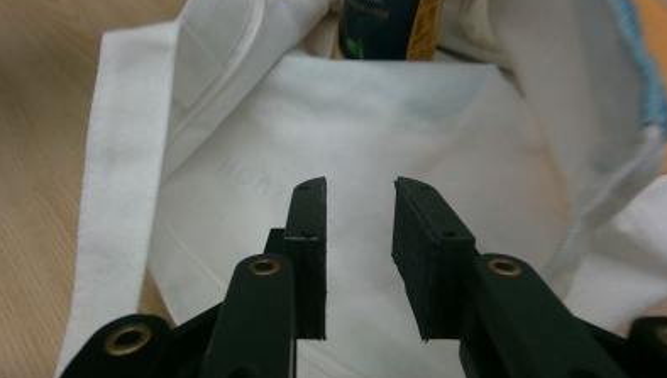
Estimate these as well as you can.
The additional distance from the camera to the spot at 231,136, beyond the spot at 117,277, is 2.8 in.
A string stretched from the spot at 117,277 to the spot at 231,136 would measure 3.6 in.
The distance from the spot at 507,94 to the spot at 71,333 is 7.1 in.
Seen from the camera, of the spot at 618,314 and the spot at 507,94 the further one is the spot at 507,94.
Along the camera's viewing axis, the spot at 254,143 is 7.1 in out.
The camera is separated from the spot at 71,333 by 3.6 in.
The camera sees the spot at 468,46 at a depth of 9.4 in.
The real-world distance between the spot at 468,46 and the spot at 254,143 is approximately 6.2 in.
